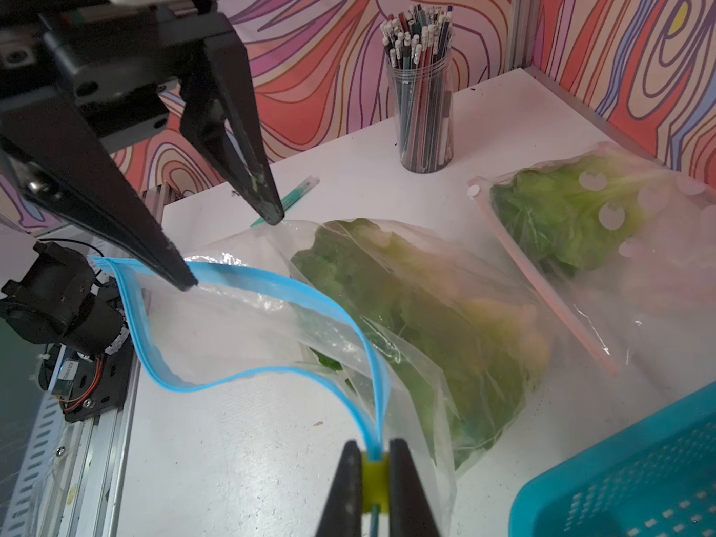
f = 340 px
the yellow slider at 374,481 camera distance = 8.3 cm
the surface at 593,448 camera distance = 20.9 cm
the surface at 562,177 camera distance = 33.9 cm
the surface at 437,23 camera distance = 38.7 cm
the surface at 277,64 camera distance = 57.7 cm
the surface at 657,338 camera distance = 32.3 cm
